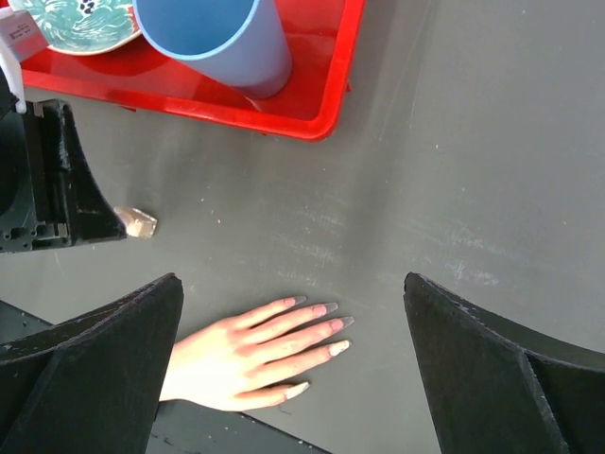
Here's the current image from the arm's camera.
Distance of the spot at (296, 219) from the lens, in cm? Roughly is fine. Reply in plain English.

The spot at (296, 219) appears at a camera distance of 35 cm.

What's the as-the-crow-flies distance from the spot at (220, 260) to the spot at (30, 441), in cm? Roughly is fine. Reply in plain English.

Measured point to point, the spot at (220, 260) and the spot at (30, 441) are 31 cm apart.

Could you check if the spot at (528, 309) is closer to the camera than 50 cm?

yes

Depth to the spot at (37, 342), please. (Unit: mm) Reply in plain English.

The camera is separated from the spot at (37, 342) by 78 mm.

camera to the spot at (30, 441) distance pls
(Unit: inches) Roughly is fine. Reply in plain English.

The distance between the lens and the spot at (30, 441) is 3 in.

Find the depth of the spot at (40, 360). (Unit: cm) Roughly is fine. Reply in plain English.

From where the picture was taken, the spot at (40, 360) is about 7 cm away.

